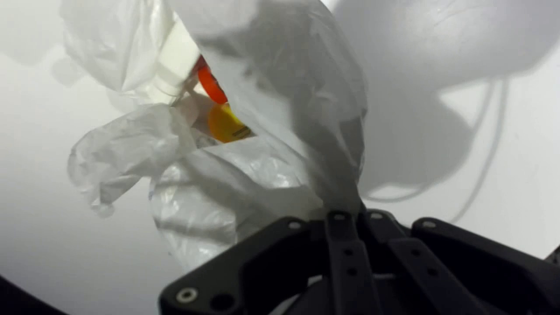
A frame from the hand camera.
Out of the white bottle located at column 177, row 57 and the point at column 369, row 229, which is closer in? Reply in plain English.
The point at column 369, row 229, I think.
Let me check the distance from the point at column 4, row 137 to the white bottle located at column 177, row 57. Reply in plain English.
It comes to 295 mm.
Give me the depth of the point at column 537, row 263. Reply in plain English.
The depth is 100 mm.
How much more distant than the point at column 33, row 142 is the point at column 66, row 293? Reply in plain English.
Roughly 209 mm.
